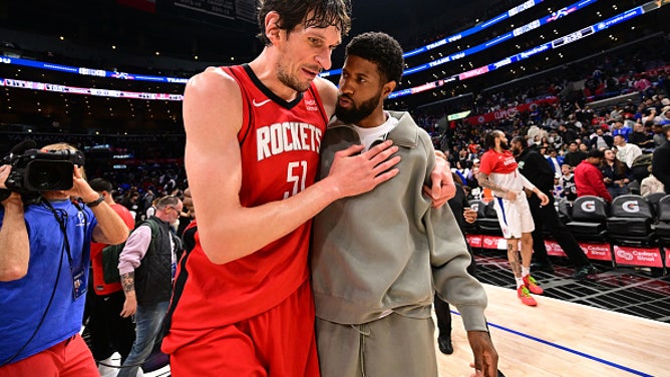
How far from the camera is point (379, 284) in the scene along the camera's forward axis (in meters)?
1.15

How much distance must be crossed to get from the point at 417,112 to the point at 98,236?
1052 inches

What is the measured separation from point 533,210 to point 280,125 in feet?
17.3

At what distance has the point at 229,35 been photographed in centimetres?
2573

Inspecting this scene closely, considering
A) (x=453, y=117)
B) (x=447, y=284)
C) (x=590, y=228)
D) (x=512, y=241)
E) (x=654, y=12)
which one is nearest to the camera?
(x=447, y=284)

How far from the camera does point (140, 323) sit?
3.03 metres

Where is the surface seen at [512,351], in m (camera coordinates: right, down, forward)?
(1.51, 1.39, 3.01)

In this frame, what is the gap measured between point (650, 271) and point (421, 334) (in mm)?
5441

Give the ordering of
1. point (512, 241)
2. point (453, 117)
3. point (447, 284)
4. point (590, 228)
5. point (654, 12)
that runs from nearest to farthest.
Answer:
point (447, 284), point (512, 241), point (590, 228), point (654, 12), point (453, 117)

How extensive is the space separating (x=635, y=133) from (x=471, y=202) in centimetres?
470

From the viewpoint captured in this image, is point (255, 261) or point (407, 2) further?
point (407, 2)

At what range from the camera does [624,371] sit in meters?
2.55

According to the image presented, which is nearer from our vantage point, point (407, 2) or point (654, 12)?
point (654, 12)

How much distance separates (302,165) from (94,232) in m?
1.57

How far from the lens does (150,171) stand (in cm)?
2377

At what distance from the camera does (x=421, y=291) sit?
1223mm

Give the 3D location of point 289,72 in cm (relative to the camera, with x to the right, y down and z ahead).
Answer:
(-16, -40, 121)

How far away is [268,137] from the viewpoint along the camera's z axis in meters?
1.13

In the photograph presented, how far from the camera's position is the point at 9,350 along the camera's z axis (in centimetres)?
151

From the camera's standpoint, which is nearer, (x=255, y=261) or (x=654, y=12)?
(x=255, y=261)

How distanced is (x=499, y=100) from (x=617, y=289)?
19096mm

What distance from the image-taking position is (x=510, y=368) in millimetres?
2740

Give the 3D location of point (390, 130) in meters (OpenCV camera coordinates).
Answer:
(0.21, -0.22, 1.36)
